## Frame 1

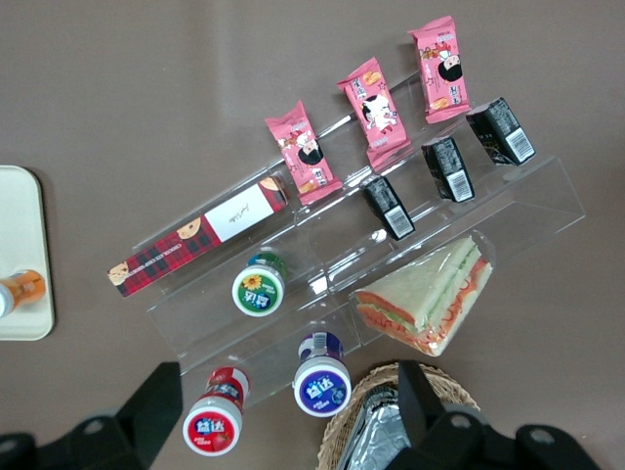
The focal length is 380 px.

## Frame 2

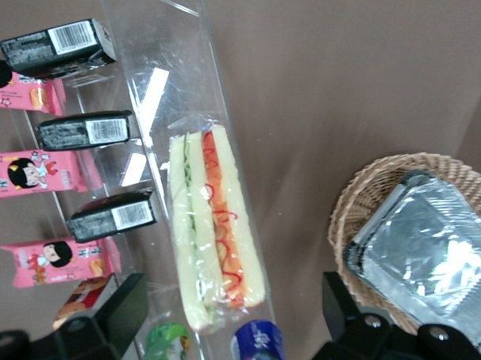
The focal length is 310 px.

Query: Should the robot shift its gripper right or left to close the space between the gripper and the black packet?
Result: left
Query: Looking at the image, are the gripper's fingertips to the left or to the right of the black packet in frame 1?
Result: left
